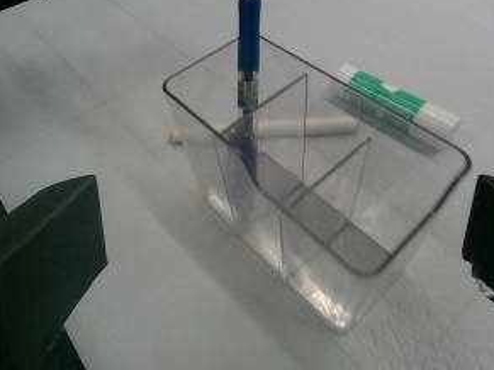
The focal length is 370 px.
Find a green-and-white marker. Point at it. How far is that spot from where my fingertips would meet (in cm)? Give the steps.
Where the fingertips would meet: pixel (277, 194), depth ≈ 11.2 cm
Green-and-white marker: pixel (418, 111), depth ≈ 25.4 cm
Ahead = object depth − fingertip depth = 25.4 − 11.2 = 14.2 cm
Right of the fingertips ≈ 10.9 cm
Down from the fingertips ≈ -4.7 cm
Distance = √(ahead² + right² + down²) = √(14.2² + 10.9² + (-4.7)²) = 18.5 cm
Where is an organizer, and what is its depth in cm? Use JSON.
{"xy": [335, 224], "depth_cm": 23.0}
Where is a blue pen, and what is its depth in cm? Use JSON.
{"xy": [250, 0], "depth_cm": 18.1}
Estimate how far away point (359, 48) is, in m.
0.342
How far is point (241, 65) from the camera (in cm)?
19.3
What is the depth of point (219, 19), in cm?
39.7
